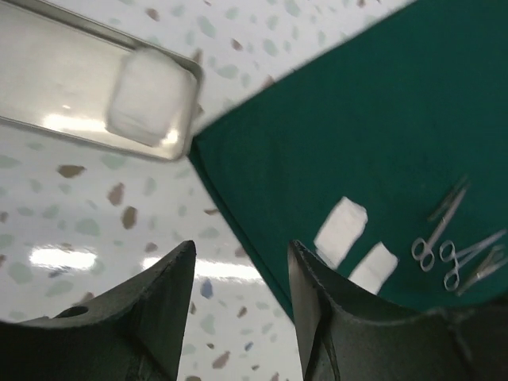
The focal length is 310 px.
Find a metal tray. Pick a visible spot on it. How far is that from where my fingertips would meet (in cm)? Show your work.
Where the fingertips would meet: pixel (241, 244), depth ≈ 14.8 cm
Metal tray: pixel (60, 59), depth ≈ 24.3 cm
Forward = object depth − fingertip depth = 24.3 − 14.8 = 9.5 cm
Right of the fingertips ≈ -14.9 cm
Down from the fingertips ≈ -13.1 cm
Distance = √(forward² + right² + down²) = √(9.5² + (-14.9)² + (-13.1)²) = 22.0 cm
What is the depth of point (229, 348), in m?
0.324
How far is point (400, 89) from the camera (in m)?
0.383
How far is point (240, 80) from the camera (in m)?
0.304
